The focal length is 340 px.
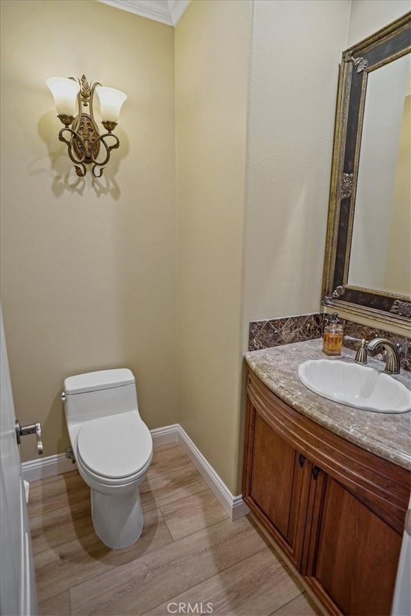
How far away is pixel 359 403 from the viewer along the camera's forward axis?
1.39 meters

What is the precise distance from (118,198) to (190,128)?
56cm

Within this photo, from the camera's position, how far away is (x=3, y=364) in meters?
0.92

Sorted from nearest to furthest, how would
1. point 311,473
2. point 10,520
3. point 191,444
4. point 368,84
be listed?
point 10,520, point 311,473, point 368,84, point 191,444

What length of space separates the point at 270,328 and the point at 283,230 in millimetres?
473

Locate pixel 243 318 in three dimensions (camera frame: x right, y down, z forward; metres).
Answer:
(0.18, 0.05, 1.57)

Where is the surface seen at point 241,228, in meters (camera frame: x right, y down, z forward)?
(0.16, -0.35, 1.49)

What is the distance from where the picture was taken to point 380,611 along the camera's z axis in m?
1.00

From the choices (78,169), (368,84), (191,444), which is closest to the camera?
(368,84)

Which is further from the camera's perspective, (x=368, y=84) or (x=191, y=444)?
(x=191, y=444)

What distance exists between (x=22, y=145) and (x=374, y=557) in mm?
2239

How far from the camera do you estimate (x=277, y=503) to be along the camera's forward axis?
146cm

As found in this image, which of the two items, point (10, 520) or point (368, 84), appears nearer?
point (10, 520)

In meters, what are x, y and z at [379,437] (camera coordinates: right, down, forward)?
(0.50, 0.37, 0.97)

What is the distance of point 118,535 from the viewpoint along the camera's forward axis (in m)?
1.62

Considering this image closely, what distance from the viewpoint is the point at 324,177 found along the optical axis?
1.64m

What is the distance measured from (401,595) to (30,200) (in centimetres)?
209

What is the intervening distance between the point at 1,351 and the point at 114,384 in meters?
1.09

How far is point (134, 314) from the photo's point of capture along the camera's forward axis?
84.6 inches

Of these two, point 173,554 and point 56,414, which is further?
point 56,414

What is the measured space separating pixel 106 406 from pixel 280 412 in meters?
1.08

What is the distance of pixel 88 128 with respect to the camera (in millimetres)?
1761

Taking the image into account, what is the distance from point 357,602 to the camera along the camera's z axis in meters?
1.08
